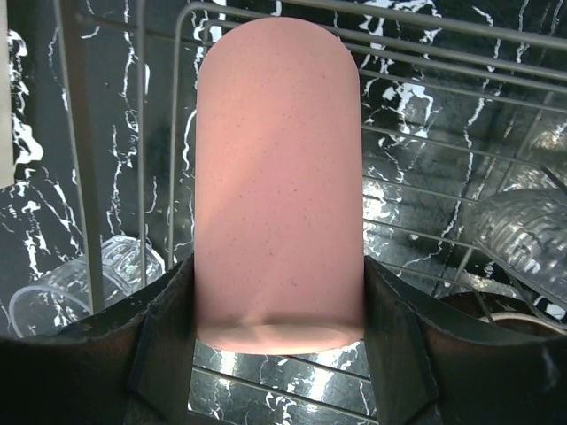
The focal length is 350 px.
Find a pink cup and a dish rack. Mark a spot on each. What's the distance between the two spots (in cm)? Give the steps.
Pink cup: pixel (280, 245), depth ≈ 10.8 cm
Dish rack: pixel (499, 163), depth ≈ 22.2 cm
Offset in the image plane ≈ 14.6 cm
Depth offset = 22.2 - 10.8 = 11.4 cm
Straight-line distance = √(offset in the image plane² + depth offset²) = √(14.6² + 11.4²) = 18.5 cm
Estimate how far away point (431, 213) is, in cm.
24.5
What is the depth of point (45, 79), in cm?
26.1
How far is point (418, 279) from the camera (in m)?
0.27
